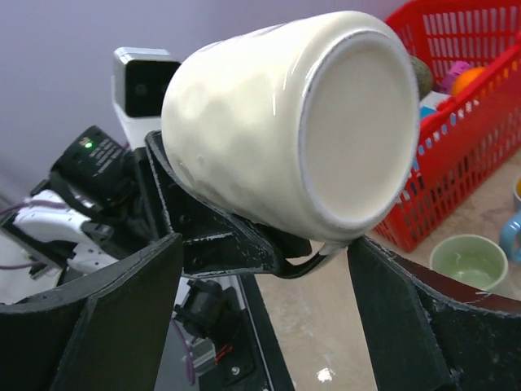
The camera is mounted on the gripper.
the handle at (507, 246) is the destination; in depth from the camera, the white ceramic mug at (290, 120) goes farther
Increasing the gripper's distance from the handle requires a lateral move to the left.
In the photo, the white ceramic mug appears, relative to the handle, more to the left.
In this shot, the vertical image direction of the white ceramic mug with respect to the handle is up.
